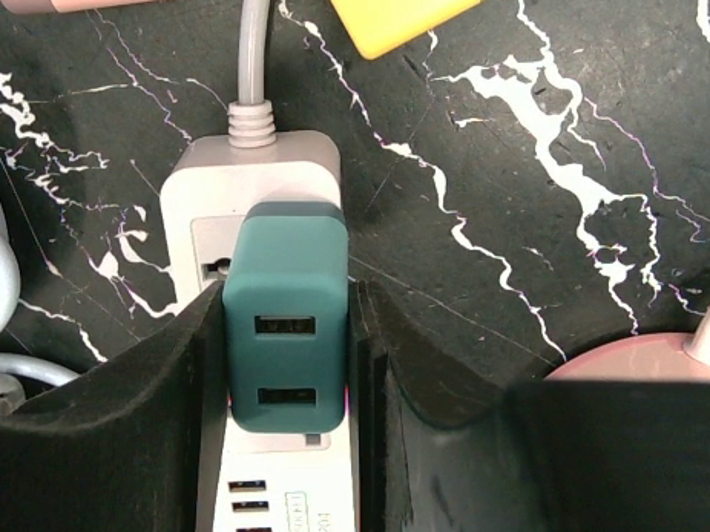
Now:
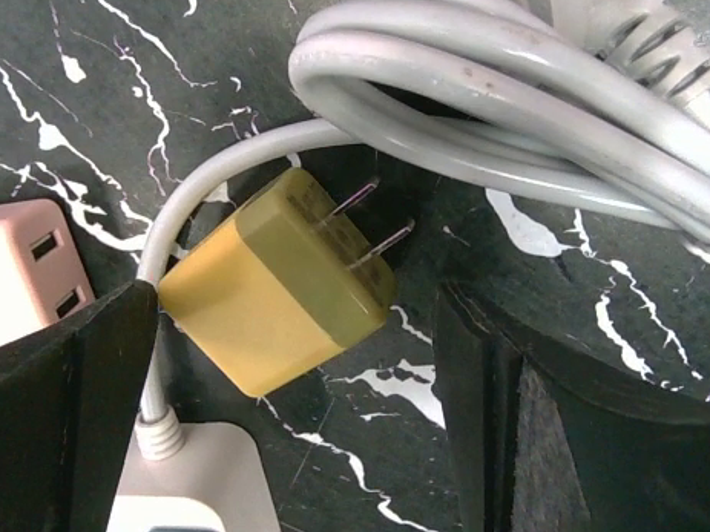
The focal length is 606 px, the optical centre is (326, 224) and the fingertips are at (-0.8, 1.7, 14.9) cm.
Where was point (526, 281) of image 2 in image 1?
out of view
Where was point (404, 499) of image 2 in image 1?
[479, 220]
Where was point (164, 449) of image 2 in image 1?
[261, 136]
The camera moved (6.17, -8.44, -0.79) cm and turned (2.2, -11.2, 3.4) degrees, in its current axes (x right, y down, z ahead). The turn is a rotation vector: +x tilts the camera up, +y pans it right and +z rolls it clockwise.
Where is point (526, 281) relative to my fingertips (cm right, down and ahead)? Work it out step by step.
In image 1: out of view, so can't triangulate
Depth by eye ≈ 15.4 cm
Right of the camera = (x - centre x) × depth / focal length = (526 - 326) × 15.4 / 606 = 5.1 cm
Down from the camera = (y - centre y) × depth / focal length = (281 - 224) × 15.4 / 606 = 1.4 cm
From the fingertips = (right, down, depth) - fingertips = (5.1, 1.4, 15.4) - (-0.8, 1.7, 14.9) = (5.9, -0.3, 0.5) cm
If I closed now, would that point be between the fingertips? no
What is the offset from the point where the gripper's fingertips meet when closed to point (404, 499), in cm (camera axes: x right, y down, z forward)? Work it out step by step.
In image 1: (479, 220)
Lens distortion: small
Corrected for the turn = (479, 220) rotated by (-2.2, 11.2, -3.4) degrees = (613, 230)
Disparity in y = 230 - 499 = -269 px
Pixels from centre = 230 - 224 = 6 px
Depth = (focal length × move down - pixels from centre × move ahead) / disparity = (606 × (-8.44) - 6 × (-0.79)) / (-269) = (-5114.64 - (-4.74)) / (-269) = -5109.9 / (-269) = 19.0 cm
Right of the camera = (x - centre x) × depth / focal length = (404 - 326) × 19.0 / 606 = 2.4 cm
Down from the camera = (y - centre y) × depth / focal length = (499 - 224) × 19.0 / 606 = 8.6 cm
From the fingertips = (right, down, depth) - fingertips = (2.4, 8.6, 19.0) - (-0.8, 1.7, 14.9) = (3.2, 6.9, 4.1) cm
If I closed now, would that point be between the fingertips? no
